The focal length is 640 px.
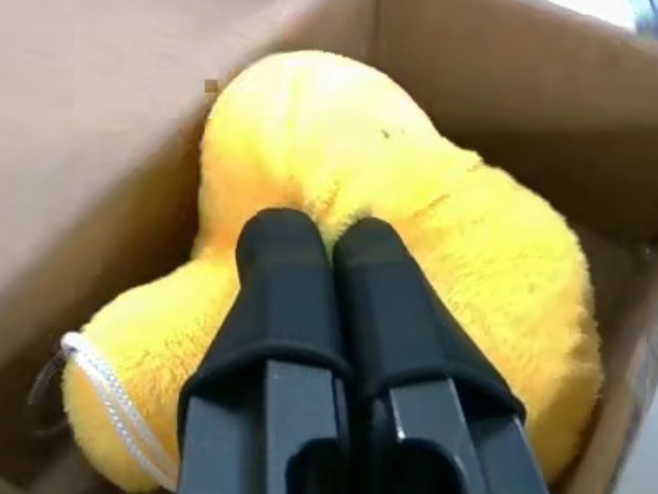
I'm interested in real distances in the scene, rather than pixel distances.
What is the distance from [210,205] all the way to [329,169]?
2.5cm

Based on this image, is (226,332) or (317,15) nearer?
(226,332)

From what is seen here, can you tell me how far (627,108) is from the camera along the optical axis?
0.163m

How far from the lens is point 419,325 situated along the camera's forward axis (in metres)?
0.070

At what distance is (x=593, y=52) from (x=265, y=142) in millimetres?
89

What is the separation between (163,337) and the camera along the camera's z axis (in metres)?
0.106

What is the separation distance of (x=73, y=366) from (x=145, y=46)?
78 mm

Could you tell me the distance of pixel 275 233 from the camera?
0.300 ft

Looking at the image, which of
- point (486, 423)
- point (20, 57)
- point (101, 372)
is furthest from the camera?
point (20, 57)

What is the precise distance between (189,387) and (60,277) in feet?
0.226

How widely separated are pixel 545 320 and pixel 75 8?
0.427ft

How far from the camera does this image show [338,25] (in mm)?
168

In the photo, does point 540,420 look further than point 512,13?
No

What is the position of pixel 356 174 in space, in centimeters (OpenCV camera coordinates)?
(0.5, -1.3, 11.1)

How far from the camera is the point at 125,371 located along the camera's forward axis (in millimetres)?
103

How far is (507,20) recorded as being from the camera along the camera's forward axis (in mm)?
163

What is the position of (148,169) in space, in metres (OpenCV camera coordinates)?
(-0.036, -0.016, 0.126)

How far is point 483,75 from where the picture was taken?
7.00 inches

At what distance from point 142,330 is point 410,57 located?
0.392ft

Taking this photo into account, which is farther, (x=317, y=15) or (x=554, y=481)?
(x=317, y=15)

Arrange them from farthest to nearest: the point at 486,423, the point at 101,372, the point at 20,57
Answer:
the point at 20,57 → the point at 101,372 → the point at 486,423

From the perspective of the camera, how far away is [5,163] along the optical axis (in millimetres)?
124

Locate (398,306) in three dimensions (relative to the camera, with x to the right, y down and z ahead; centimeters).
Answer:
(0.8, 0.6, 7.3)
